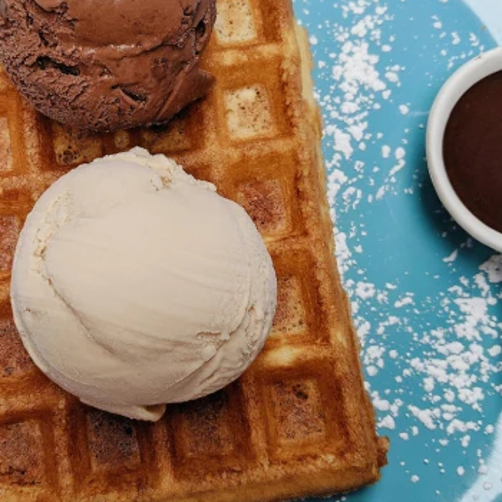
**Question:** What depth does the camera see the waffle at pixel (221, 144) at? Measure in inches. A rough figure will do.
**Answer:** 9 inches.

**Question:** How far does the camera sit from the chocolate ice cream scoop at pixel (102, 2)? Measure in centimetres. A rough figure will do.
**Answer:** Somewhere near 20 centimetres.

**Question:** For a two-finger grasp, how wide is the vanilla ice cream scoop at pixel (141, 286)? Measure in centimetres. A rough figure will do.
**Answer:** roughly 6 centimetres

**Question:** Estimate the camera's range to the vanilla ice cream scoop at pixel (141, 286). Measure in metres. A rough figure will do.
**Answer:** 0.20 metres, roughly.

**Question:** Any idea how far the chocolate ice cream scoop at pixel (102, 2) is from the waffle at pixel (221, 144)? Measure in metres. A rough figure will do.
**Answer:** roughly 0.05 metres

